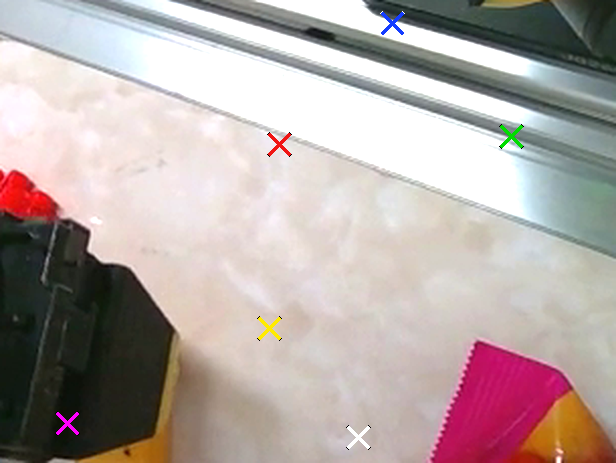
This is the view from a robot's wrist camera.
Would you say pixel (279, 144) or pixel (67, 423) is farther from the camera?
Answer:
pixel (279, 144)
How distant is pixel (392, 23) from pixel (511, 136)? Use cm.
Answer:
5.7 cm
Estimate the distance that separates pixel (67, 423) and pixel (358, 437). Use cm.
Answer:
10.3 cm
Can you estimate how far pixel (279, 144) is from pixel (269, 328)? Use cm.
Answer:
6.7 cm
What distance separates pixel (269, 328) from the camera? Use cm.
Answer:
28.9 cm
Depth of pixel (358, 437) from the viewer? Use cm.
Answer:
27.5 cm
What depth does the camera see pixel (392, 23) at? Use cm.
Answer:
28.6 cm
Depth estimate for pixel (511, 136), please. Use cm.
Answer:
27.4 cm
